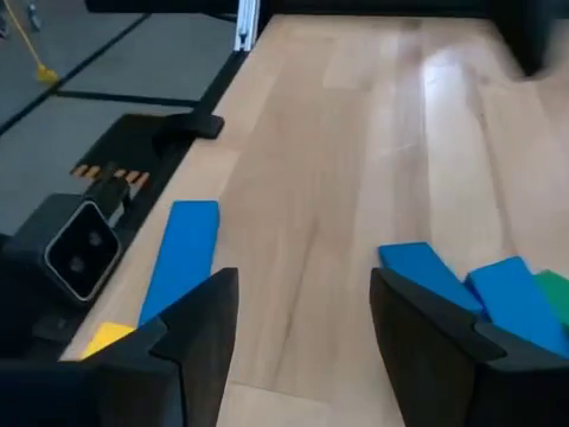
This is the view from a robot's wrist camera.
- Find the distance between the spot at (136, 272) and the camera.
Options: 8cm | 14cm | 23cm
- 23cm
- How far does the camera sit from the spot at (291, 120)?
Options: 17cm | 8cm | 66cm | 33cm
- 33cm
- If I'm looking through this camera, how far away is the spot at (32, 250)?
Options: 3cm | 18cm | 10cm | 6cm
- 18cm
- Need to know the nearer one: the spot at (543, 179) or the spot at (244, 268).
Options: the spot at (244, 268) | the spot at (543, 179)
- the spot at (244, 268)
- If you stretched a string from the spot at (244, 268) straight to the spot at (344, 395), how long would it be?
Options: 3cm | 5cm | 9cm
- 9cm
